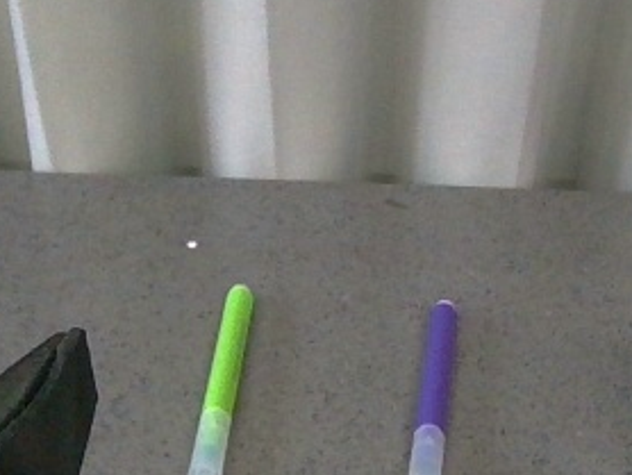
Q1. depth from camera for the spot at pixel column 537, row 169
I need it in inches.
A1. ~26.2 inches

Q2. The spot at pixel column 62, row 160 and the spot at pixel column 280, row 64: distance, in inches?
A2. ~7.0 inches

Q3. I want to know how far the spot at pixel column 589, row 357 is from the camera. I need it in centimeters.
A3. ~50.9 centimeters

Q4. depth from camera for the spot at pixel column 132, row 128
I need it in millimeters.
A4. ~664 millimeters

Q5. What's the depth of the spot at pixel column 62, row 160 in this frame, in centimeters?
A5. ~65.6 centimeters

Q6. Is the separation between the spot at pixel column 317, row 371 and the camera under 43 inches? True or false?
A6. True

